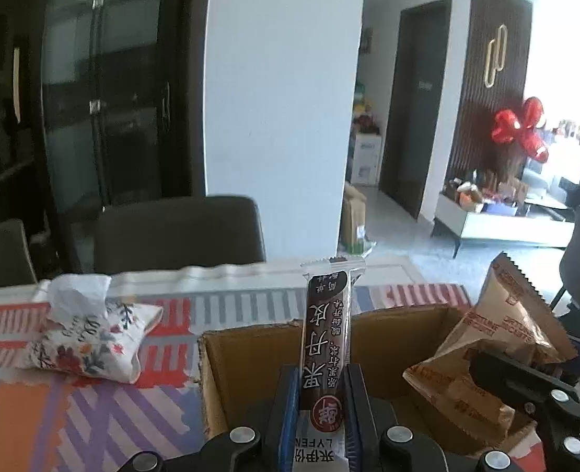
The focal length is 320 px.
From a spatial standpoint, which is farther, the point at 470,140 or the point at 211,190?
the point at 470,140

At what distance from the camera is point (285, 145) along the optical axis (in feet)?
4.209

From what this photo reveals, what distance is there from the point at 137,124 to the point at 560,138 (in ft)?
11.019

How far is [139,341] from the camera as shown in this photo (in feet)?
1.266

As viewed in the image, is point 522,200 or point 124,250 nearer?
point 124,250

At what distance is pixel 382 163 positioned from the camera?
345.3 cm

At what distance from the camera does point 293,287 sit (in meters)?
0.531

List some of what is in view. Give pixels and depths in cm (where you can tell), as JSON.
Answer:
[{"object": "upright snack bar", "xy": [327, 340], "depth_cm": 12.5}, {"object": "open cardboard box", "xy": [218, 381]}, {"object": "table", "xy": [9, 406]}]

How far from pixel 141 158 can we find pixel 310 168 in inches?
29.35

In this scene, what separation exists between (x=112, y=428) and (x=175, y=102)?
1.229m

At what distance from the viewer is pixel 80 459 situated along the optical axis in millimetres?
238

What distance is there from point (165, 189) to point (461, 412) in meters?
1.452

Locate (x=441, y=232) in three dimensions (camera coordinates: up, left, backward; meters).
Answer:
(0.064, -1.219, -2.414)

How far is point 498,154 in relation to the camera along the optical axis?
2176 millimetres

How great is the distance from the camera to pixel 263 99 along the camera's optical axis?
118.2cm

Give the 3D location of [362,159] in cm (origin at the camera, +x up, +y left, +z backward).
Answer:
(87.7, -78.9, -348.5)

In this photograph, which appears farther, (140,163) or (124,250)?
(140,163)

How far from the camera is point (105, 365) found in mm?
326
